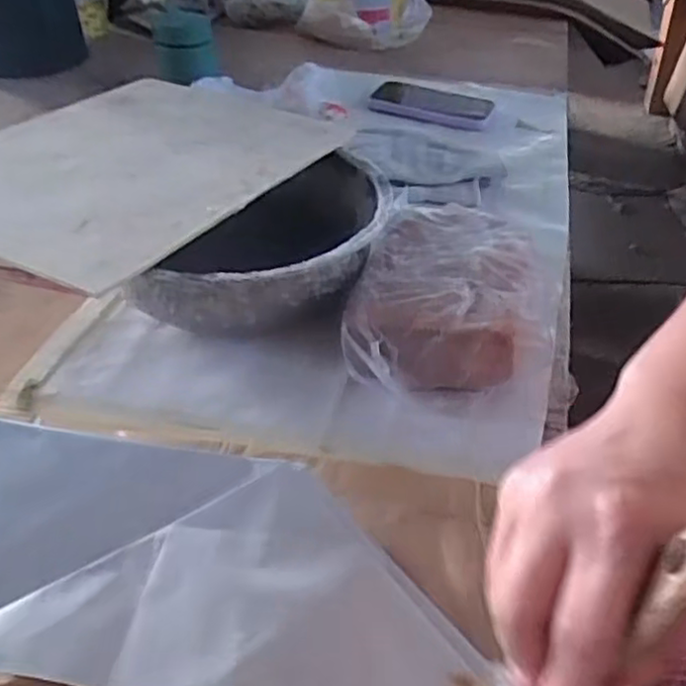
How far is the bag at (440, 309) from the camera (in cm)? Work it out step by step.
Edge pixels: (348, 298), (529, 297)
Actual span ~ 13.1 cm
Span in the image = sqrt((529 - 348)**2 + (298 - 297)**2) = 181 px
Focal length ~ 690 px
Depth = focal length * actual span / span in the image = 690 * 13.1 / 181 = 49.9 cm
